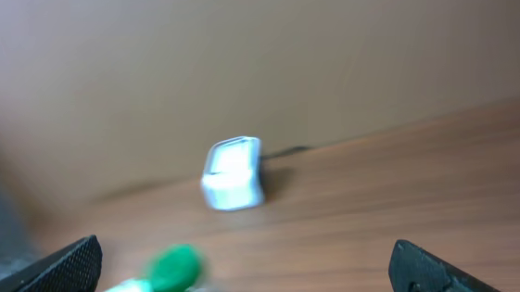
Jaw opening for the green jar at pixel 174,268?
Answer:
I'd put it at 5.7 centimetres.
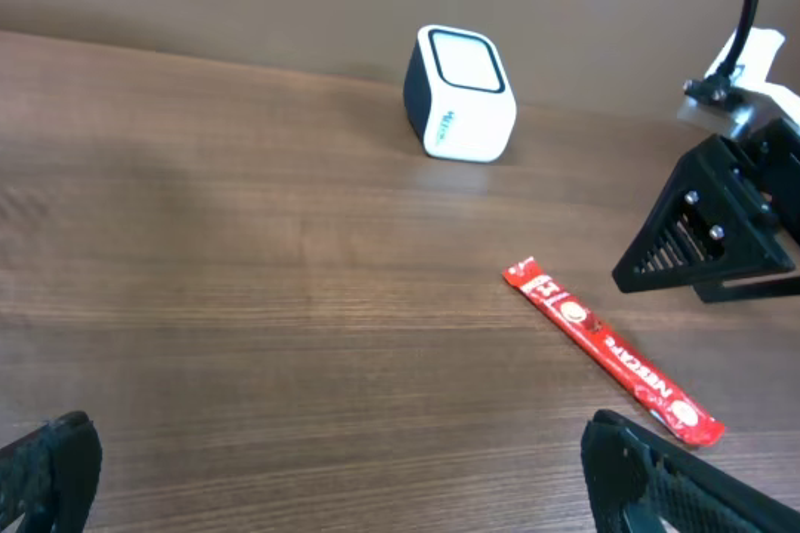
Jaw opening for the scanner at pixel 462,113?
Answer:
I'd put it at 11.0 centimetres.
